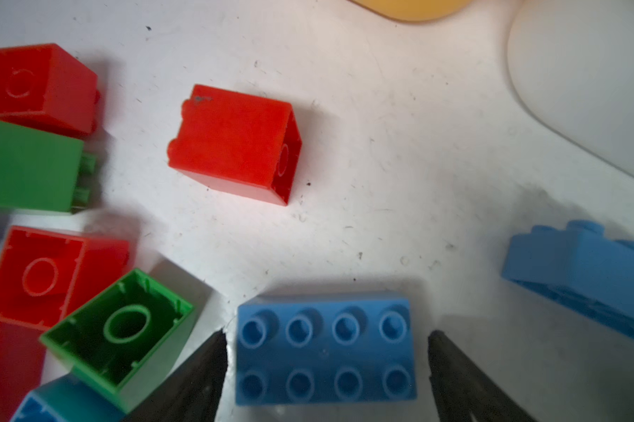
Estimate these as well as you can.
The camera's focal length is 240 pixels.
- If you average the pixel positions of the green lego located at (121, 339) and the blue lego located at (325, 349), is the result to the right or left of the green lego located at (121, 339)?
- Right.
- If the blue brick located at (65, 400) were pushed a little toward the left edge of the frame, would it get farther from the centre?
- Yes.
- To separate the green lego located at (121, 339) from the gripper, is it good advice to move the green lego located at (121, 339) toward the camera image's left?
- Yes.
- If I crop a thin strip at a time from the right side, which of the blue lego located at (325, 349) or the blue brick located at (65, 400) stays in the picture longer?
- The blue brick.
